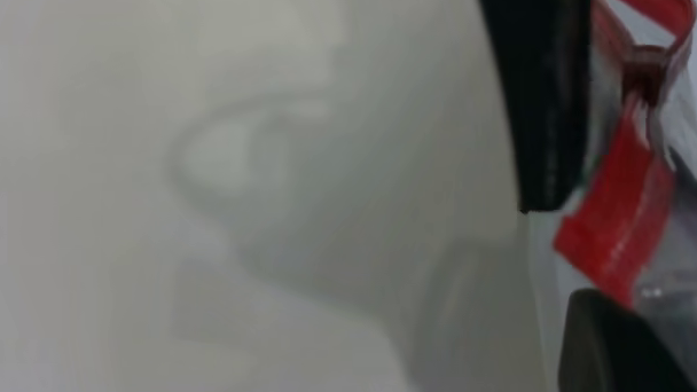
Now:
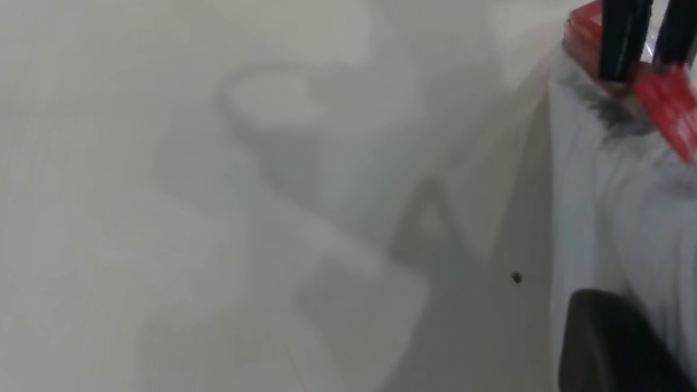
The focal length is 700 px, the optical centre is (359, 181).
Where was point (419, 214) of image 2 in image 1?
[403, 167]
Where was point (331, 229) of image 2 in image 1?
[314, 209]
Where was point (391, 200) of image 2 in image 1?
[371, 159]
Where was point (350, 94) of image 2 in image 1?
[302, 51]
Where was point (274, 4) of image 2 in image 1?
out of view
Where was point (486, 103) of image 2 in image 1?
[452, 20]
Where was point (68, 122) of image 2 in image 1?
[14, 166]
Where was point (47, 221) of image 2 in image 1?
[20, 280]
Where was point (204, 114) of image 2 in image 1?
[152, 117]
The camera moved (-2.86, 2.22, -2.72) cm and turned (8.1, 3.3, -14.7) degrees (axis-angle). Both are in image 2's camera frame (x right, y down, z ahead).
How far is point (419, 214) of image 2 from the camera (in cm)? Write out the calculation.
Match in image 1: (403, 167)
Lens distortion: small
Corrected for the turn = (403, 167) rotated by (-8.1, -3.3, 14.7) degrees = (353, 272)
Parallax in x = 353 − 419 = -66 px
Pixels from centre = 353 − 359 = -6 px
Depth = (focal length × move right − pixels from centre × move ahead) ÷ parallax = (700 × (-2.86) − (-6) × (-2.72)) ÷ (-66) = (-2002 − 16.32) ÷ (-66) = -2018.32 ÷ (-66) = 30.6 cm
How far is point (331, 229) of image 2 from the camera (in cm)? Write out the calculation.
Match in image 1: (314, 209)
Lens distortion: small
Corrected for the turn = (314, 209) rotated by (-8.1, -3.3, 14.7) degrees = (254, 291)
Parallax in x = 254 − 331 = -77 px
Pixels from centre = 254 − 359 = -105 px
Depth = (focal length × move right − pixels from centre × move ahead) ÷ parallax = (700 × (-2.86) − (-105) × (-2.72)) ÷ (-77) = (-2002 − 285.6) ÷ (-77) = -2287.6 ÷ (-77) = 29.7 cm
